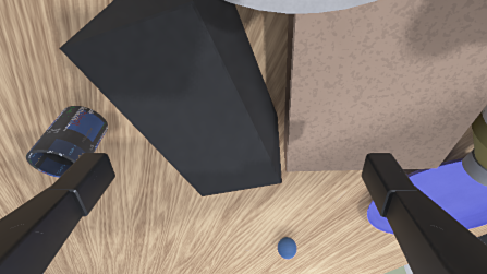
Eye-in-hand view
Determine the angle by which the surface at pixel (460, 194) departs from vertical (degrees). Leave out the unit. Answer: 90
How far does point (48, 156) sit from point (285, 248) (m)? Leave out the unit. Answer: 0.29
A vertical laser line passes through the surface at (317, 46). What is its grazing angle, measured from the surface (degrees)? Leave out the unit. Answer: 90
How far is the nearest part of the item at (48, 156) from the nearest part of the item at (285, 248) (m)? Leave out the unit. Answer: 0.27
